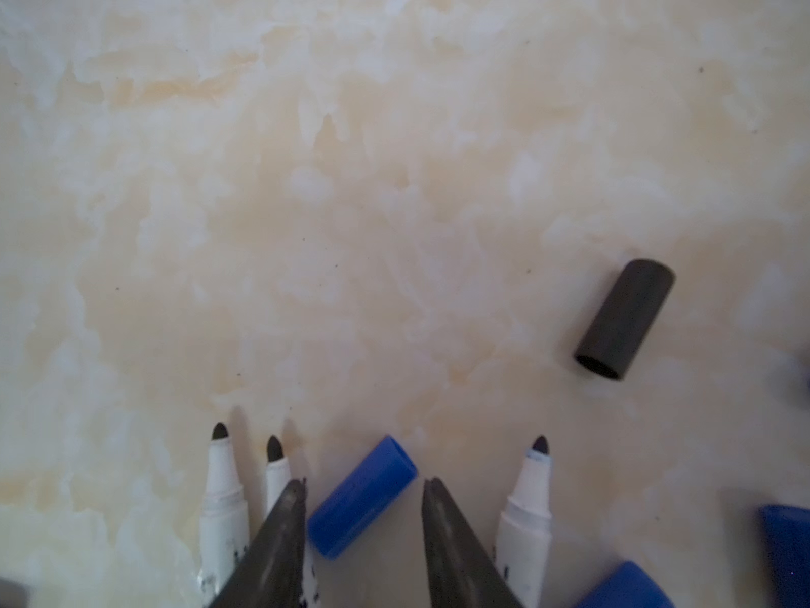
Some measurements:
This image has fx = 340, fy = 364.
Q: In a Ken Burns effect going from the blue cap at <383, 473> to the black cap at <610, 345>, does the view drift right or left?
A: right
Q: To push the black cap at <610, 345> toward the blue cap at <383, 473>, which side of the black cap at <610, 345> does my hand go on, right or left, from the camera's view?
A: right
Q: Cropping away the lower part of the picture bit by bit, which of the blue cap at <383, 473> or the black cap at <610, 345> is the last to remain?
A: the black cap
